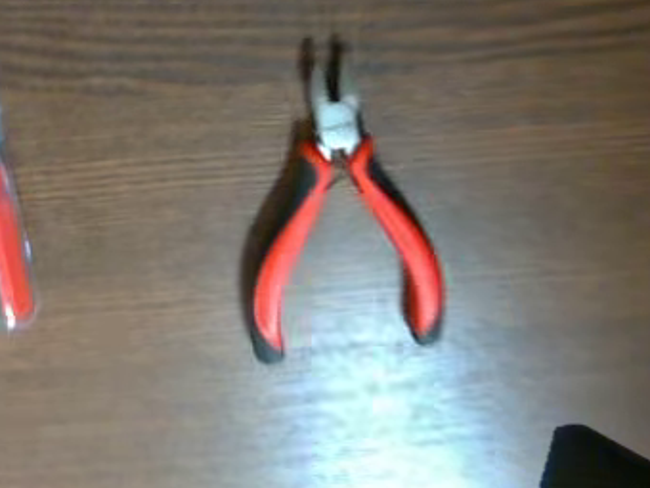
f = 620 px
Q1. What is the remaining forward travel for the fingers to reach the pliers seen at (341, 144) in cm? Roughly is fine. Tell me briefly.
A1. Around 13 centimeters to go.

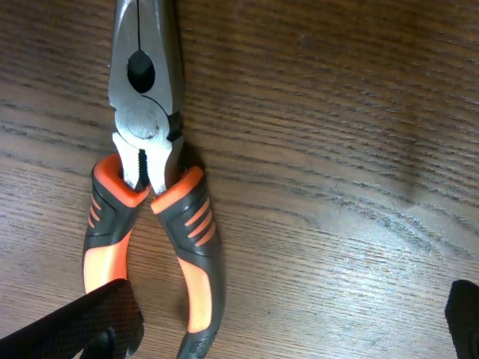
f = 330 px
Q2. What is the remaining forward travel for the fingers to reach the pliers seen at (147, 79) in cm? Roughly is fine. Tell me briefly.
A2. Around 2 centimeters to go.

